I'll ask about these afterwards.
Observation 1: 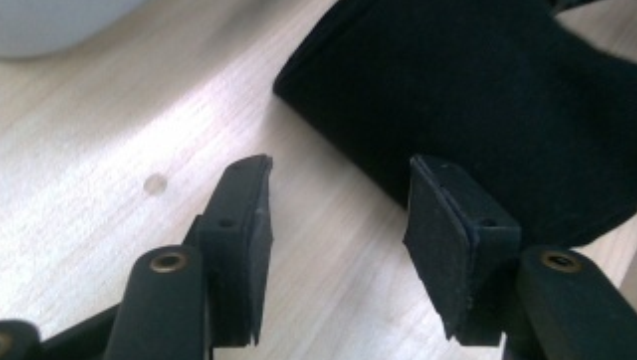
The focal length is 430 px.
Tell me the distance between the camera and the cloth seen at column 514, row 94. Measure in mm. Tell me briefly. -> Roughly 121 millimetres.
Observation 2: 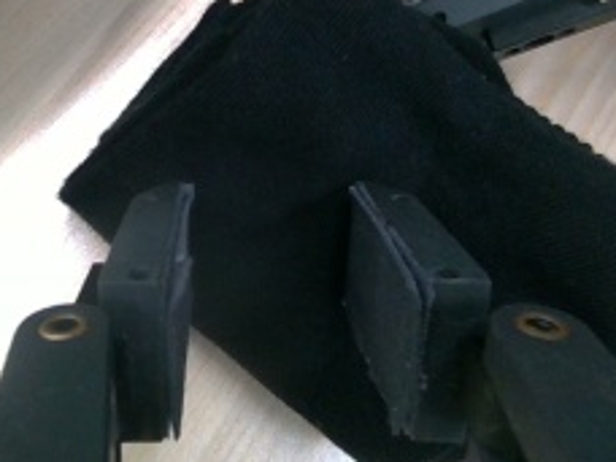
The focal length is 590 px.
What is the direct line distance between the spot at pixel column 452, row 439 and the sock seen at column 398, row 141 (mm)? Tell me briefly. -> Around 46 millimetres.
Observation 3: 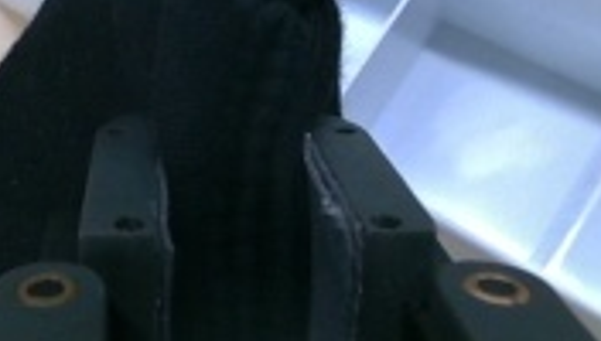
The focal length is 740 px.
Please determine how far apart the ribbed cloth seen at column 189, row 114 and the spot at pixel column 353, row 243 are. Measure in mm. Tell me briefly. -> About 27 millimetres.
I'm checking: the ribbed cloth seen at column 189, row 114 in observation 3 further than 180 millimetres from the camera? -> No
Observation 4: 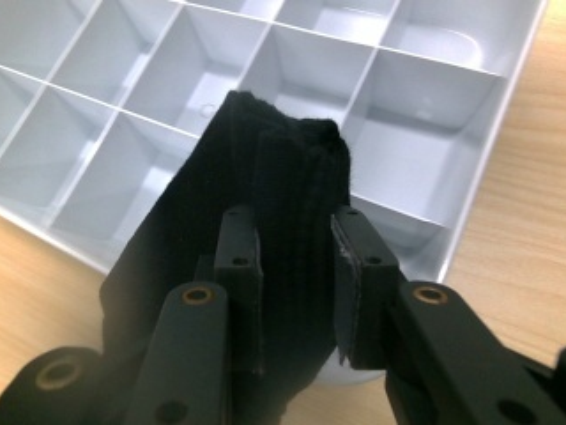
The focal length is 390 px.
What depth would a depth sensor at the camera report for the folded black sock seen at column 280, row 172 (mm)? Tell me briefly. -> Close to 92 millimetres.
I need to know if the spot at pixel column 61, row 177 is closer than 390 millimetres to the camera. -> Yes
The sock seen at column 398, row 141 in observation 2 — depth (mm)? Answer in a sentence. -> I'd say 100 millimetres.
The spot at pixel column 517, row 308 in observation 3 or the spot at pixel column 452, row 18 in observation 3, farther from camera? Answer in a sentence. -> It's the spot at pixel column 452, row 18 in observation 3.
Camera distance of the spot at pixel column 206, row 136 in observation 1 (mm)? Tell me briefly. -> Close to 131 millimetres.
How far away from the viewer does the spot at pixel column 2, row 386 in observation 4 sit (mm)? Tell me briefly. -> About 236 millimetres.
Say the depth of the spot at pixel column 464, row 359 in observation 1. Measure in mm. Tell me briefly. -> 147 millimetres or so.
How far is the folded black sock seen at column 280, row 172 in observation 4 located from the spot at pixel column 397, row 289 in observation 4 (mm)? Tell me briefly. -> Looks like 37 millimetres.
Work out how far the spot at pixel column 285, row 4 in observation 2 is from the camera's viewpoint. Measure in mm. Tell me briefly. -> Roughly 91 millimetres.
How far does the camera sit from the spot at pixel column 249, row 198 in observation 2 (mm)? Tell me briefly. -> Estimated at 98 millimetres.
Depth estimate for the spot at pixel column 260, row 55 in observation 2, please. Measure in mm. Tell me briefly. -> Around 91 millimetres.
